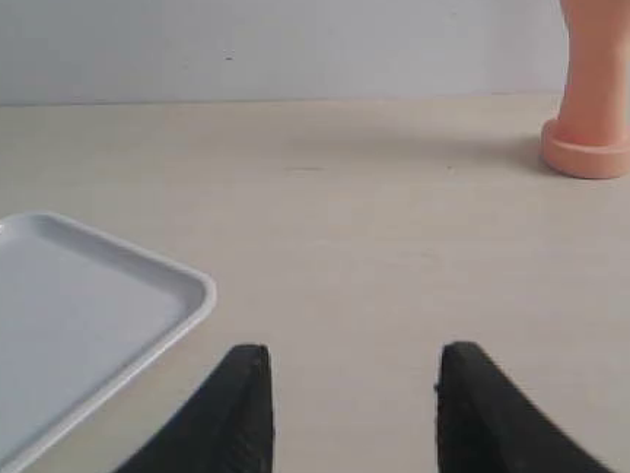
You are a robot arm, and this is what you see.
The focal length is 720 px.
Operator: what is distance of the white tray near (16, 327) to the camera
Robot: 42.9 centimetres
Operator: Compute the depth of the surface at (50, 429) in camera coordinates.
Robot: 36.2 centimetres
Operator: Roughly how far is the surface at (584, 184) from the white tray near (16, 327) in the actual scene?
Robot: 39.6 centimetres
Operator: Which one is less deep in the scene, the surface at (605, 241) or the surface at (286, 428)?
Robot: the surface at (286, 428)
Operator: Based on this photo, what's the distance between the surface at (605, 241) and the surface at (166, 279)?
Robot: 28.5 centimetres
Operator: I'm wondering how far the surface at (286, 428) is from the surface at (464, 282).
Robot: 15.0 centimetres
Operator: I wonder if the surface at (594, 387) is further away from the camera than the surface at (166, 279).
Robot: no
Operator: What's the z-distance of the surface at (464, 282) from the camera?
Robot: 44.0 centimetres
